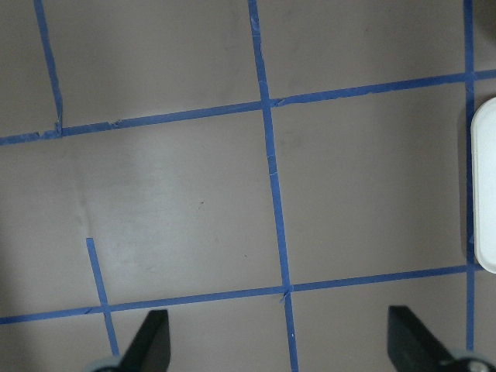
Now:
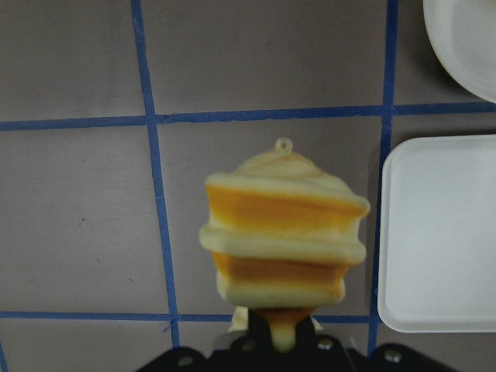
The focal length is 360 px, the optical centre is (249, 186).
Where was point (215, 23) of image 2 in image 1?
[320, 16]
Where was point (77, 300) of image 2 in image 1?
[194, 282]
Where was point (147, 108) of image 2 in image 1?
[262, 94]
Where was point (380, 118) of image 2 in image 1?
[463, 83]
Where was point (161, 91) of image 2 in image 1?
[275, 78]
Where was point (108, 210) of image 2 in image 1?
[225, 191]
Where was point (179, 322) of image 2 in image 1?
[292, 293]
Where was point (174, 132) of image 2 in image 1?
[286, 113]
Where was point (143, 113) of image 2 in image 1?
[259, 99]
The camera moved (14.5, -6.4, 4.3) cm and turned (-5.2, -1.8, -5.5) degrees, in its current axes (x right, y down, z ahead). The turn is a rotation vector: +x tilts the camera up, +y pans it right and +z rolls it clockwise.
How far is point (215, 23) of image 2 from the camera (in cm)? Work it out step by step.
In image 1: (320, 16)
Lens distortion: small
With the camera's turn undone = (320, 16) rotated by (5.2, 1.8, 5.5) degrees = (354, -19)
Disparity in x = 354 - 215 = 139 px
Pixels from centre = 354 - 249 = 105 px
Depth = (focal length · move right - pixels from centre · move ahead) / disparity = (360 · 14.5 - 105 · 4.3) / 139 = (5220 - 451.5) / 139 = 4768.5 / 139 = 34.3 cm
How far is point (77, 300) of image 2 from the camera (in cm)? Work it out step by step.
In image 1: (194, 282)
Lens distortion: small
With the camera's turn undone = (194, 282) rotated by (5.2, 1.8, 5.5) degrees = (199, 242)
Disparity in x = 199 - 77 = 122 px
Pixels from centre = 199 - 249 = -50 px
Depth = (focal length · move right - pixels from centre · move ahead) / disparity = (360 · 14.5 - (-50) · 4.3) / 122 = (5220 - (-215)) / 122 = 5435 / 122 = 44.5 cm
